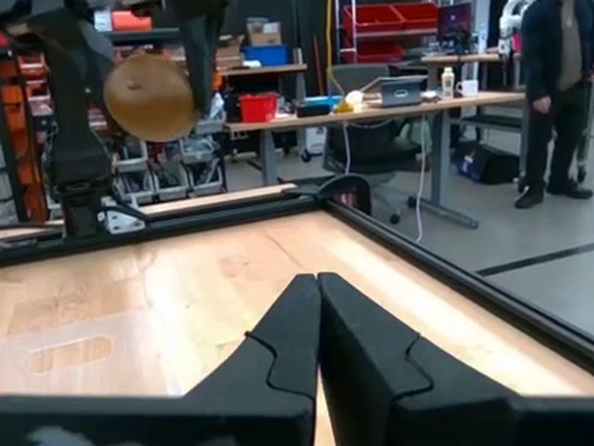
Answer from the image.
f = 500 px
The point at column 93, row 315 has a depth from the camera of 509 millimeters.
The point at column 348, row 413 lies at roughly 79 millimeters from the camera.
From the camera's viewpoint, the closer of the point at column 500, row 141 and the point at column 95, row 382 is the point at column 95, row 382.
When the point at column 310, row 260 and the point at column 524, row 191 are compared by distance to the camera, the closer is the point at column 310, row 260.
From where the picture was taken, the point at column 571, row 197 is about 3437 millimeters away.
The point at column 95, row 382 and the point at column 571, row 197 sit about 3658 millimeters from each other.
